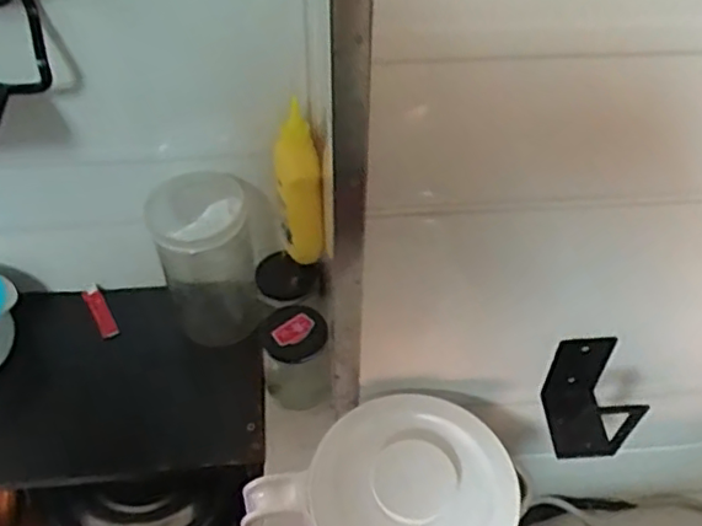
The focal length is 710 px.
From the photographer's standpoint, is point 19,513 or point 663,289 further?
point 19,513

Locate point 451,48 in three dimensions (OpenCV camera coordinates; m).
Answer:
(0.043, -0.092, 0.305)

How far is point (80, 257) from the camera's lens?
0.780 metres

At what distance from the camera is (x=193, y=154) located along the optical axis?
70.7cm

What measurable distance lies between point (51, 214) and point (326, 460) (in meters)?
0.430

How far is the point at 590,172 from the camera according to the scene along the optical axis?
37.0 cm

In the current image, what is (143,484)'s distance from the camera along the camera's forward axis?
2.801 feet

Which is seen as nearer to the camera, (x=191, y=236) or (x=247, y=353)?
(x=191, y=236)

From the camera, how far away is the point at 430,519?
43.5 cm

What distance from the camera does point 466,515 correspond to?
1.429 feet

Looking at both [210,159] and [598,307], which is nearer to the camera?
[598,307]

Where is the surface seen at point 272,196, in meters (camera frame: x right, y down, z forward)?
(-0.080, -0.068, 0.721)

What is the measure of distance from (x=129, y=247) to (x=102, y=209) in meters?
0.061

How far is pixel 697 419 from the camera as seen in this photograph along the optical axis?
56.9 centimetres

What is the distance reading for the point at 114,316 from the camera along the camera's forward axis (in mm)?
814

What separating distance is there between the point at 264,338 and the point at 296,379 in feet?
0.284

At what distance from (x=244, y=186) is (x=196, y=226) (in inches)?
3.88

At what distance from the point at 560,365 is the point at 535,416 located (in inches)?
3.00

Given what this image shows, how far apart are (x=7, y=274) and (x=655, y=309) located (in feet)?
2.256

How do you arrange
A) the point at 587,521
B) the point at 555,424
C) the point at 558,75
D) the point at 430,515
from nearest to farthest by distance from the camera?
the point at 558,75
the point at 430,515
the point at 555,424
the point at 587,521

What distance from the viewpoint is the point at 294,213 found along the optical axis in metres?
0.702

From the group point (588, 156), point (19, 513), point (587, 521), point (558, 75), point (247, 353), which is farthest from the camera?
point (19, 513)

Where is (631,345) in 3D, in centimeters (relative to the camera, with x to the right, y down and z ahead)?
(19.1, 5.6, 48.3)
